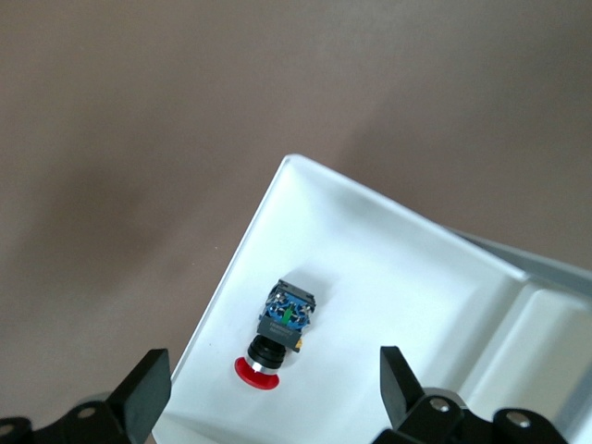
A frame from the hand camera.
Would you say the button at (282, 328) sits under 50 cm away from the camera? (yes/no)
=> yes
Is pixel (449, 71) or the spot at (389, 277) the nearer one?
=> spot at (389, 277)
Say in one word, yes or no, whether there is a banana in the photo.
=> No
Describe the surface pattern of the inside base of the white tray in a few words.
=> Plain white, no pattern
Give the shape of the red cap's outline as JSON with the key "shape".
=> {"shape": "round"}
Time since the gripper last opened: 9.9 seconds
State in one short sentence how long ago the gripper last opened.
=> The gripper last opened 9.9 seconds ago.
